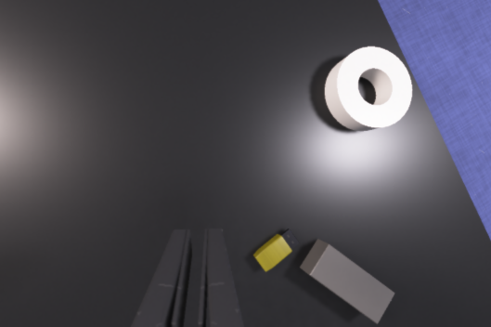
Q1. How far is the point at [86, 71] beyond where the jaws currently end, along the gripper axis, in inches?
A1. 5.2 in.

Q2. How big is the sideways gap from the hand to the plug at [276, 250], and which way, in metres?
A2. Right 0.054 m.

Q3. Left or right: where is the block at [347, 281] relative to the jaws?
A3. Right.

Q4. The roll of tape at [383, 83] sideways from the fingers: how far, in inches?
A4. Right 6.0 in.

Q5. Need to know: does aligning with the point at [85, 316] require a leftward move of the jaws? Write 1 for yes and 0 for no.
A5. 1

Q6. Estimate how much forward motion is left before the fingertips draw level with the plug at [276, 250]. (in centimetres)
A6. 7.5 cm.

